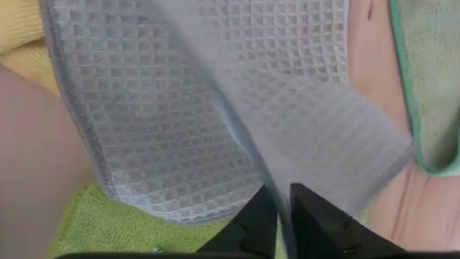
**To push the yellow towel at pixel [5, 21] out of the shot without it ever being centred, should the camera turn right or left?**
Right.

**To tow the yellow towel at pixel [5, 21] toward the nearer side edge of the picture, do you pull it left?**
Yes.

